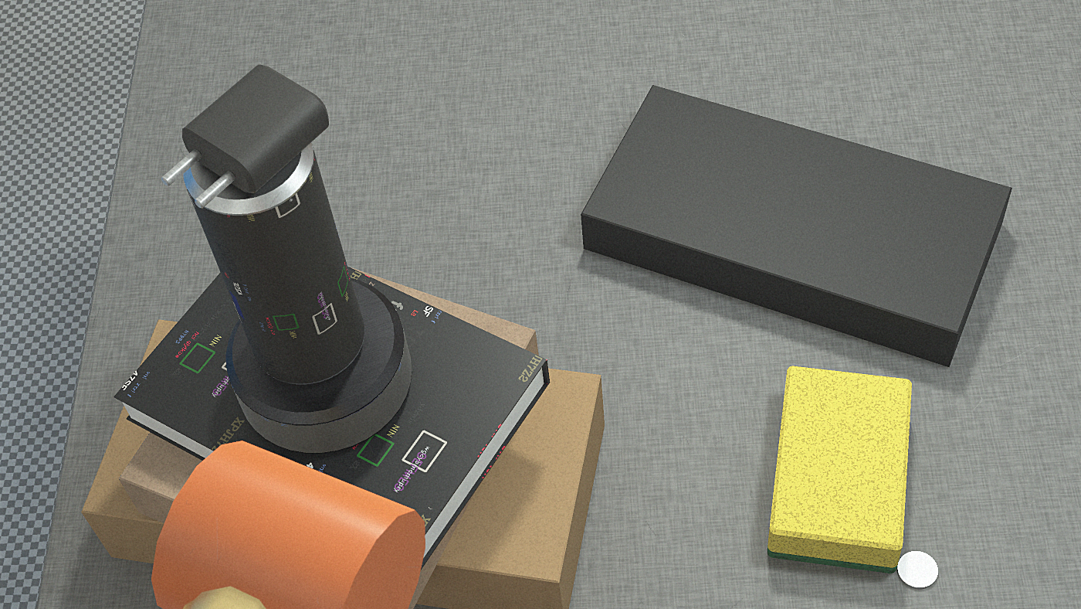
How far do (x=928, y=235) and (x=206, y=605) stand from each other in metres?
0.568

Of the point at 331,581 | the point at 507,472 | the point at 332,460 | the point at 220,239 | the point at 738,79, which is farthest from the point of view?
the point at 738,79

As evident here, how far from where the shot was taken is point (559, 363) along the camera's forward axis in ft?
2.928

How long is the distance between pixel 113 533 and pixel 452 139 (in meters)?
0.336

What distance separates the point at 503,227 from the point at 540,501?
226 millimetres

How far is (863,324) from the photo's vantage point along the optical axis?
874mm

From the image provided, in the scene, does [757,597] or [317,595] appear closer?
[317,595]

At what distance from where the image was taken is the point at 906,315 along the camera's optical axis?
0.852 metres

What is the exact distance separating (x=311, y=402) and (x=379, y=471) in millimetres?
48

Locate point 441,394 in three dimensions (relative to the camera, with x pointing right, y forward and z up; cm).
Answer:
(-4.8, 75.1, -4.4)

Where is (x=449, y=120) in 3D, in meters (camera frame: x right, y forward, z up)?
(-0.059, 1.006, 0.119)

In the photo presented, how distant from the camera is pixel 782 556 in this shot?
80.8cm

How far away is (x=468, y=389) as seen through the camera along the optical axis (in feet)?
2.467

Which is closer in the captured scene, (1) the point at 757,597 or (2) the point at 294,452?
(2) the point at 294,452

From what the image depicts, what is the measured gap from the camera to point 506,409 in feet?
2.439

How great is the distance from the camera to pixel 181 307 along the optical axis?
0.935 m

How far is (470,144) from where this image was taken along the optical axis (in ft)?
3.258
